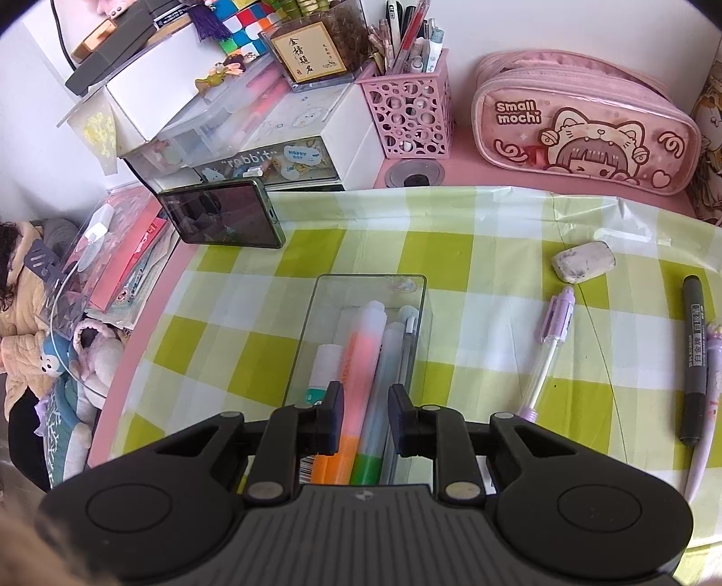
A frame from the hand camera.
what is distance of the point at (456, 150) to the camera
11.9 in.

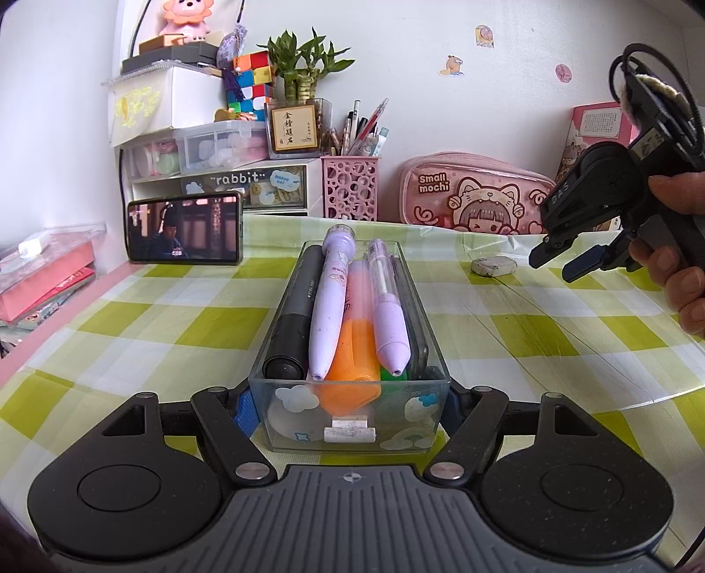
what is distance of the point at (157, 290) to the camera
10.6 in.

